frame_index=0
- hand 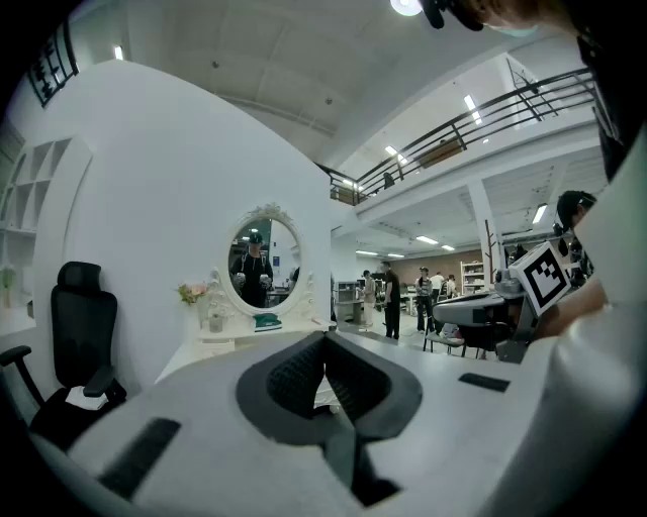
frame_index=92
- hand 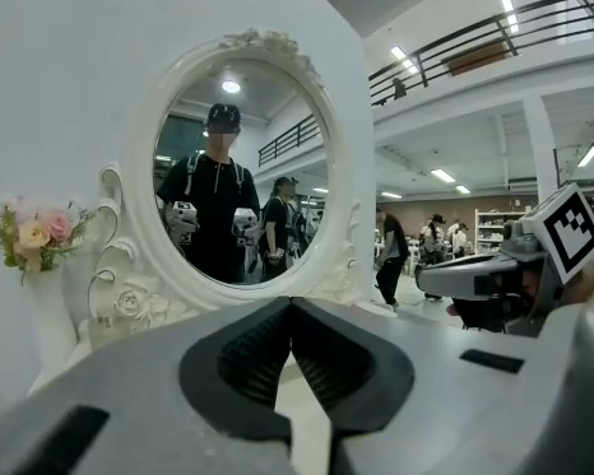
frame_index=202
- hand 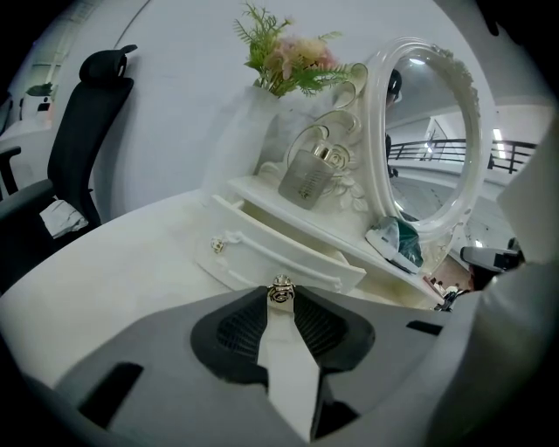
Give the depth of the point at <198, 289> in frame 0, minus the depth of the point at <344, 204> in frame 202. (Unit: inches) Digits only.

13.4

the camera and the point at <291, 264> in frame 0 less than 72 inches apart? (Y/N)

Y.

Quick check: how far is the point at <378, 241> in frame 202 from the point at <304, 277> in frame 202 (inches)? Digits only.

8.2

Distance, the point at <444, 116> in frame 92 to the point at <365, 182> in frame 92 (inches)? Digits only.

94.9

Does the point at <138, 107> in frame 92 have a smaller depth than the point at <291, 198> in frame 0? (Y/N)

Y.

